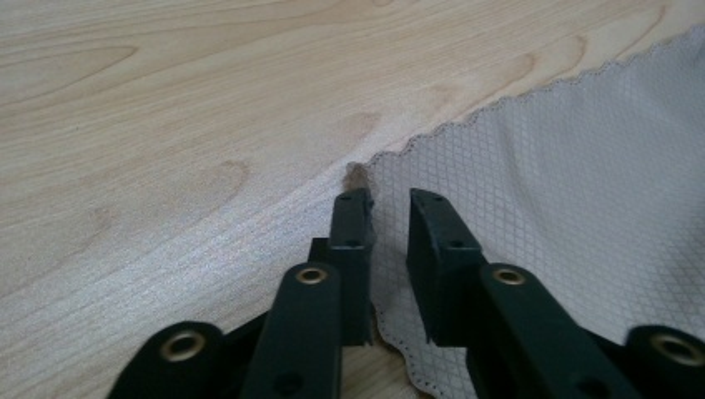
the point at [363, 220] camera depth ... 8.3 cm.
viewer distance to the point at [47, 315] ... 9.3 cm.
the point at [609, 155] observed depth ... 13.5 cm.
